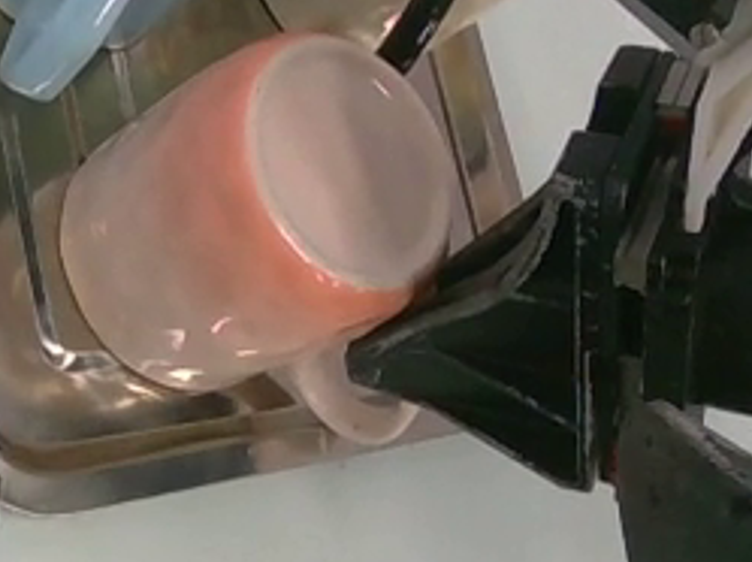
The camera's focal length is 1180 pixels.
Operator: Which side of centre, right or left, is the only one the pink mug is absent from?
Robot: right
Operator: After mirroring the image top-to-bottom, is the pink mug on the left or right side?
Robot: left
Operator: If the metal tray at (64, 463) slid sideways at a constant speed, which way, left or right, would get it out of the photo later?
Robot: right
